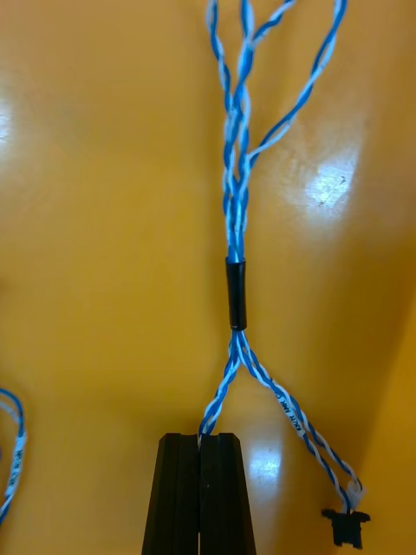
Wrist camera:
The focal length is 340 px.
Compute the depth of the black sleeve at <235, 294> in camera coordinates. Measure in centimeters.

9.7 centimeters

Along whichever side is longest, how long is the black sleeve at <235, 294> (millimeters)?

20 millimeters

